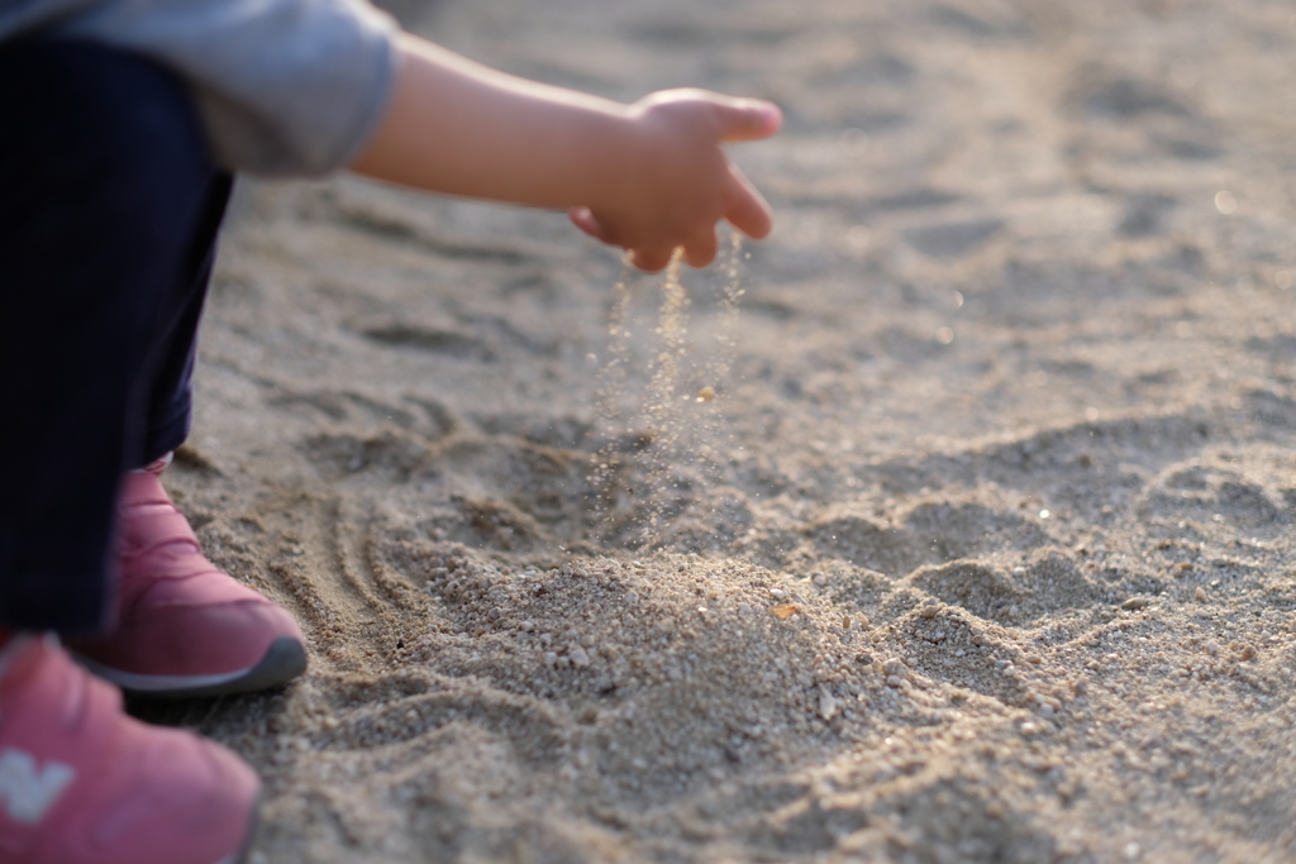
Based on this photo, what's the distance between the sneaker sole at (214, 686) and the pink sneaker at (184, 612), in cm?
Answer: Going straight from the sneaker sole at (214, 686) to the pink sneaker at (184, 612) covers 3.3 centimetres.
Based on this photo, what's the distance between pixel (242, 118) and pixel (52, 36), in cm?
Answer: Going straight from pixel (242, 118) to pixel (52, 36) covers 7.0 centimetres.
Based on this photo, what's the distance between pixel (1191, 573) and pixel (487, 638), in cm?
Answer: Going straight from pixel (1191, 573) to pixel (487, 638) covers 34.7 centimetres.
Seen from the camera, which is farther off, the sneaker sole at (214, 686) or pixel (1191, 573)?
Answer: Of the pair the sneaker sole at (214, 686) and pixel (1191, 573), the one farther out is pixel (1191, 573).
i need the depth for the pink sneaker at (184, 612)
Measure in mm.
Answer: Along the camera's viewing axis, the pink sneaker at (184, 612) is 685 millimetres out.
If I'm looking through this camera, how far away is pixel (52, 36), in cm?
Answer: The distance between the lens and pixel (52, 36) is 57.1 centimetres.
